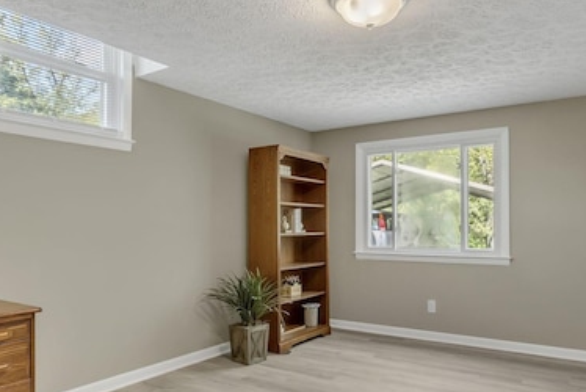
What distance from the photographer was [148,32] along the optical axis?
2755 mm

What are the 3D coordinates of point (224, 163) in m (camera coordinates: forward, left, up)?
(4.25, 0.63, 0.29)

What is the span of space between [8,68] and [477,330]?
4317mm

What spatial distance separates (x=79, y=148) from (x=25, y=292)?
101 cm

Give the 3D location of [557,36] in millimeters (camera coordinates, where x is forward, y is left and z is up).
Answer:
(2680, -1601, 954)

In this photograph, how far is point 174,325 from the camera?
370 centimetres

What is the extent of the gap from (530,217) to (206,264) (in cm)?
301

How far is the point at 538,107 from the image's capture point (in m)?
4.03

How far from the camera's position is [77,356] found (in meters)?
3.05

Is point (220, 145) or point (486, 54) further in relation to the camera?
point (220, 145)

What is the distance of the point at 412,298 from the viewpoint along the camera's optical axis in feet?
15.1

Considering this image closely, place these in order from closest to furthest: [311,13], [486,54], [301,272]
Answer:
[311,13]
[486,54]
[301,272]

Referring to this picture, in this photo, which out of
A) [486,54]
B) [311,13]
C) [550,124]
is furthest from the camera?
[550,124]

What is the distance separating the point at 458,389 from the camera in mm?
3065

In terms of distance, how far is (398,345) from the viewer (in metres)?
4.28

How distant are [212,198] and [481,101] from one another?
261cm

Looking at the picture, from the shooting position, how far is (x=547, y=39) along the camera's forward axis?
8.95ft

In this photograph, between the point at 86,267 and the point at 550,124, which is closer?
the point at 86,267

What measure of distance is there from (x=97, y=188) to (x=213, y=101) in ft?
4.57

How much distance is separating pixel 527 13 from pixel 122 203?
9.56 ft

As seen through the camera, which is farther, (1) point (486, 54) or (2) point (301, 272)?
(2) point (301, 272)

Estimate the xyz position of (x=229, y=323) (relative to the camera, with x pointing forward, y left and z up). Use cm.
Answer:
(417, 59, -122)

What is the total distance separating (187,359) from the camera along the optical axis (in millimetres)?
3758
